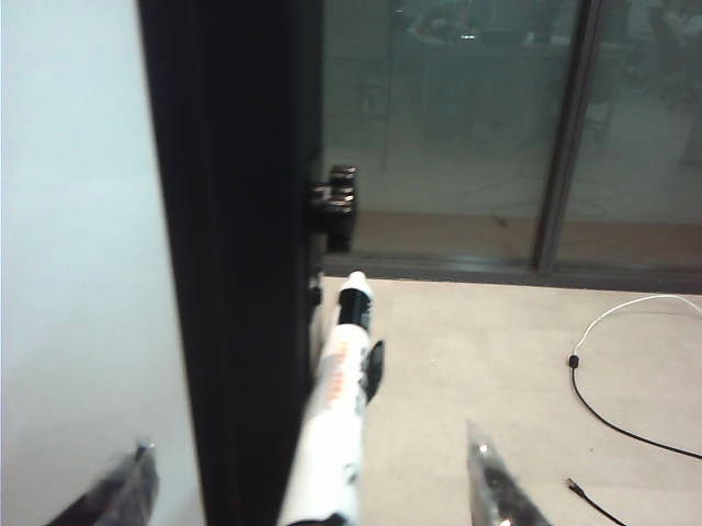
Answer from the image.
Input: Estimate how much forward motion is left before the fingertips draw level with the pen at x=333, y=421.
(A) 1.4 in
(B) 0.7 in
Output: (B)
